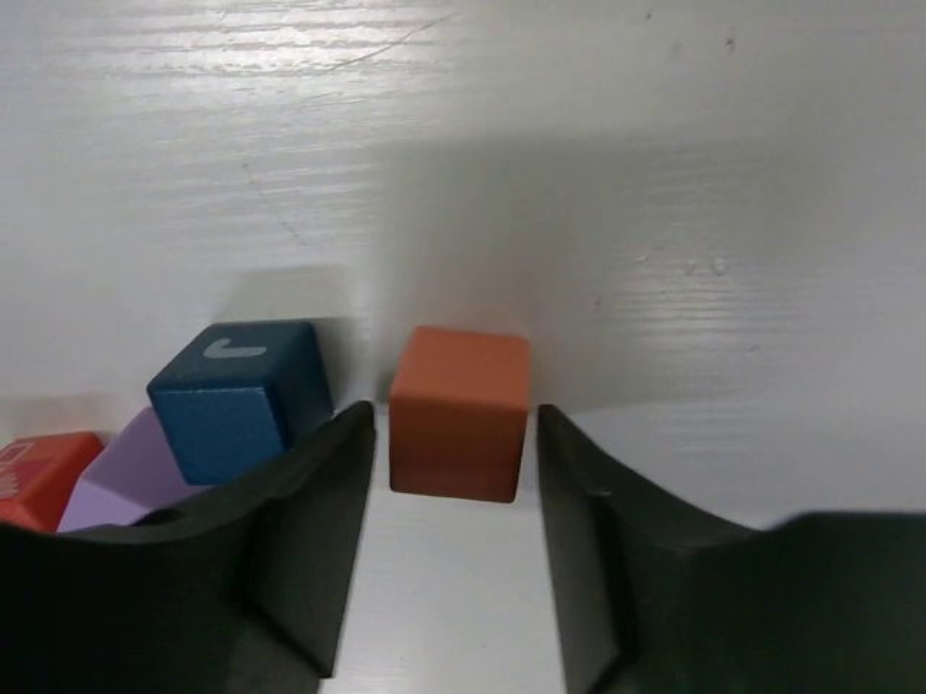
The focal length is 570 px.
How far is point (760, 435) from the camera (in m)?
0.152
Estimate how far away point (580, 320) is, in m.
0.139
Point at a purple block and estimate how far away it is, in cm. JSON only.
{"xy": [109, 485], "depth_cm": 14.1}
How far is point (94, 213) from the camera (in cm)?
13.4
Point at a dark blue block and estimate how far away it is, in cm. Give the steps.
Pixel: (239, 398)
Opposite edges: (164, 432), (320, 353)
Size in pixels = √((320 - 164)² + (432 - 353)²) = 175 px
True size ≈ 4.0 cm
Distance from the camera = focal length × true size / size in pixels = 570 × 4.0 / 175 = 13.0 cm
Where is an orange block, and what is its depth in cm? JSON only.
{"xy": [460, 412], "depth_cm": 11.8}
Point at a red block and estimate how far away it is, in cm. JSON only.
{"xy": [36, 479], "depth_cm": 15.3}
